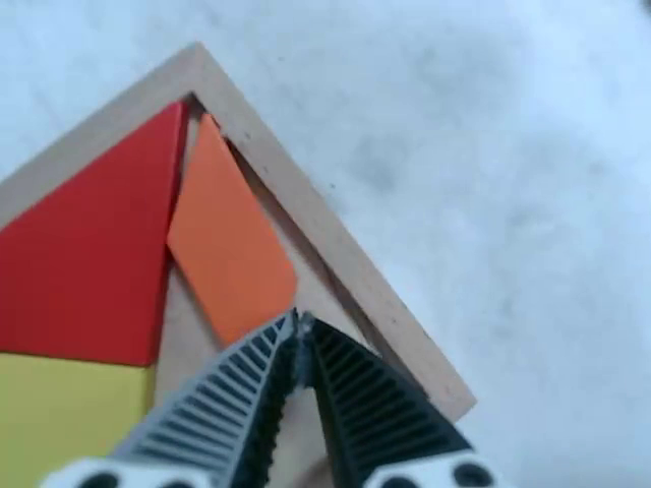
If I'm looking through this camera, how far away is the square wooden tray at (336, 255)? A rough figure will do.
5 inches
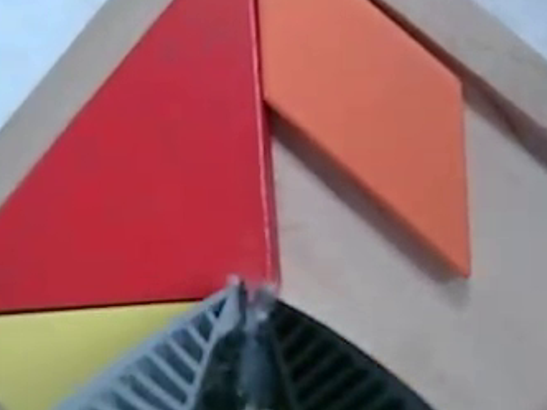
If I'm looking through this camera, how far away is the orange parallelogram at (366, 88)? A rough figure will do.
5 inches
